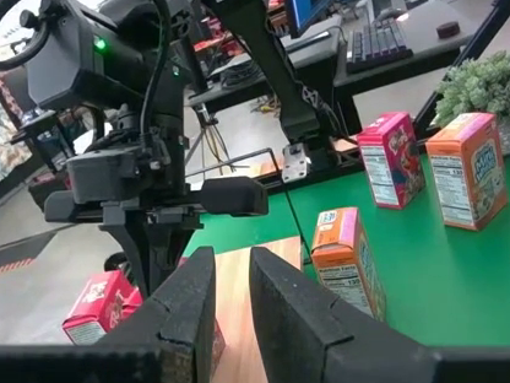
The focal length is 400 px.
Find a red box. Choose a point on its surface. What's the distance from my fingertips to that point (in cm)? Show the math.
Where the fingertips would meet: pixel (232, 263), depth ≈ 11.0 cm
Red box: pixel (386, 139), depth ≈ 54.3 cm
Forward = object depth - fingertip depth = 54.3 - 11.0 = 43.3 cm
Right of the fingertips ≈ 25.2 cm
Down from the fingertips ≈ -9.4 cm
Straight-line distance = √(forward² + right² + down²) = √(43.3² + 25.2² + (-9.4)²) = 51.0 cm
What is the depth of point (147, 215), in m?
0.327
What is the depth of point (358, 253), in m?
0.376
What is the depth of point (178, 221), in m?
0.306
